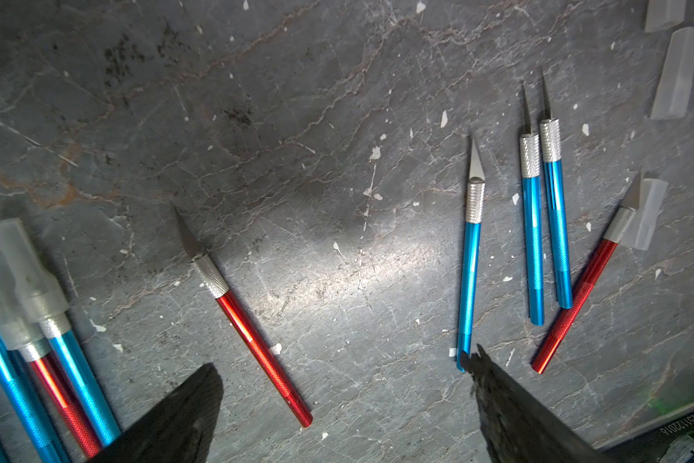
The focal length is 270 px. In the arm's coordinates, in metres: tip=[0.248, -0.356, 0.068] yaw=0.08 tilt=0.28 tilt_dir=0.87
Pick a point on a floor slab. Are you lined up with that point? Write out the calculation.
Floor slab: at (364, 266)
Where the gripper would land: (328, 301)
Error right in the picture ~ 0.020 m
Error up in the picture ~ 0.018 m
Picture right, in the arm's axes = (cos(yaw), sin(yaw)) = (cos(0.08), sin(0.08)) = (0.997, 0.080)
Picture up, in the arm's axes = (-sin(yaw), cos(yaw)) = (-0.080, 0.997)
Move = error right * picture right + error up * picture up = 0.020 * (0.997, 0.080) + 0.018 * (-0.080, 0.997) = (0.018, 0.020) m
Goal = tip + move = (0.248, -0.356) + (0.018, 0.020) = (0.266, -0.336) m
Length of the move = sqrt(0.018**2 + 0.020**2) = 0.027 m
Lined up (within 0.02 m)? 0.027 >= 0.02, so no
